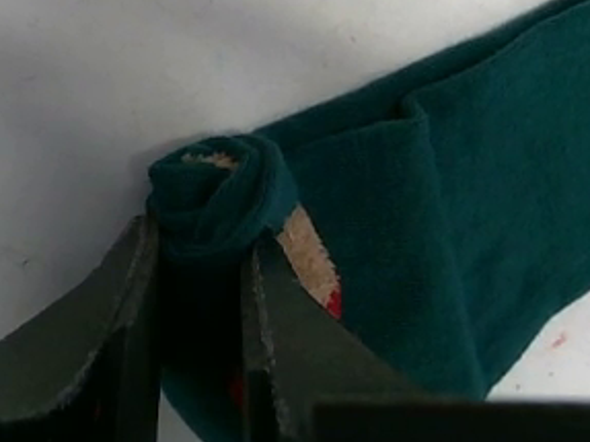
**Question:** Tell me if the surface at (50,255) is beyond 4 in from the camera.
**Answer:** Yes.

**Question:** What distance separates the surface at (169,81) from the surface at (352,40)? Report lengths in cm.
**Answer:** Roughly 4.2 cm.

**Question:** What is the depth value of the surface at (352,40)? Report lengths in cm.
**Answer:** Roughly 16.9 cm.

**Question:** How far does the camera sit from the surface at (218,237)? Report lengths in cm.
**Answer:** Roughly 14.5 cm.

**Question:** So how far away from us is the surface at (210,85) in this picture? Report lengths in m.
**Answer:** Roughly 0.155 m.

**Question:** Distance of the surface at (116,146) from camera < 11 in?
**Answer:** Yes.

